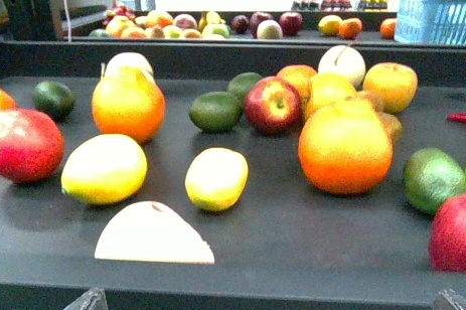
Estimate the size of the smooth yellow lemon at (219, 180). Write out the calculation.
Actual size ≈ 5.8 cm
Edge pixels: (189, 166), (242, 192)
Size in the image = √((242 − 189)² + (192 − 166)²) = 59 px
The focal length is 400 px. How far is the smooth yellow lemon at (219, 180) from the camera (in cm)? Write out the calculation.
Depth = focal length × actual size / size in the image = 400 × 5.8 / 59 = 39.3 cm
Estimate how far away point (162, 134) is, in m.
0.592
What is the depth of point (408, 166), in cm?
41.0
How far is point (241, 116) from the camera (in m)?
0.612
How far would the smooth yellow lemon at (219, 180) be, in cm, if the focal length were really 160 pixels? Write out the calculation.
Depth = focal length × actual size / size in the image = 160 × 5.8 / 59 = 15.7 cm
